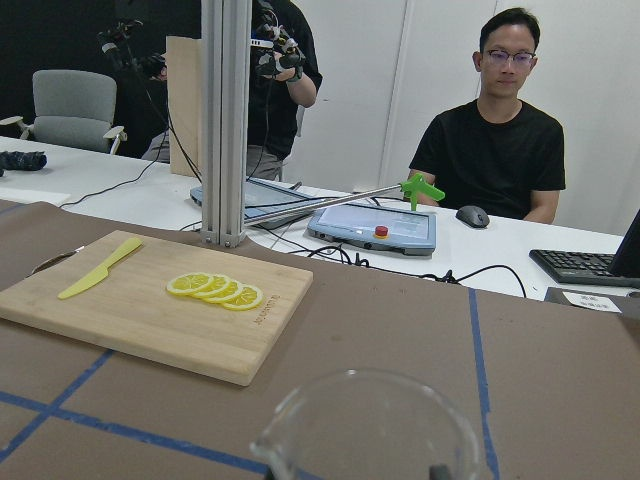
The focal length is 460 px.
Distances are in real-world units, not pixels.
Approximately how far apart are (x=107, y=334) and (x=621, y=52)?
2546mm

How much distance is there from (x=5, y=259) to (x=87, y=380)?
317 millimetres

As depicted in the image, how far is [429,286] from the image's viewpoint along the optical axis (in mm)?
702

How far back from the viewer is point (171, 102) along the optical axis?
134.9cm

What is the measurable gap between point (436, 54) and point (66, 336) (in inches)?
88.89

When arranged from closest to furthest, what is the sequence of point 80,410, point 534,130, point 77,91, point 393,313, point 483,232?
point 80,410, point 393,313, point 483,232, point 534,130, point 77,91

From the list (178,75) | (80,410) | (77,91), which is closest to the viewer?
(80,410)

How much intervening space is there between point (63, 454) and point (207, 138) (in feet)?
1.474

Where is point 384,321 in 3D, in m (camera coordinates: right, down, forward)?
(0.082, 0.108, 0.602)

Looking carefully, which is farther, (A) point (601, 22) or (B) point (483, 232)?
(A) point (601, 22)

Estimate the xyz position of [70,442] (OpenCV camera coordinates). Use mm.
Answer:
(-212, 173, 389)

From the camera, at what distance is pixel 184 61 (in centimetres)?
129.6

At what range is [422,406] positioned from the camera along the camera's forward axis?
0.293m

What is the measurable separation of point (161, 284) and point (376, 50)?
2.114m

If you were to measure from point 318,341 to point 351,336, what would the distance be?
0.141 ft

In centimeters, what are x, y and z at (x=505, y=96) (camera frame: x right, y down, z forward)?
(60.4, -46.5, 151.4)

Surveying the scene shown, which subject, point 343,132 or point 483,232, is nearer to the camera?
point 483,232

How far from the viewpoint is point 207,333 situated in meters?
0.516

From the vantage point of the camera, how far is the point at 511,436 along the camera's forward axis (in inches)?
17.46

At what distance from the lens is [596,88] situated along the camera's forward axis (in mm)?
2252

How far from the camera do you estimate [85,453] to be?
0.382m

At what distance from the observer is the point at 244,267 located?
662mm

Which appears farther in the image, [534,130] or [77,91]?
[77,91]
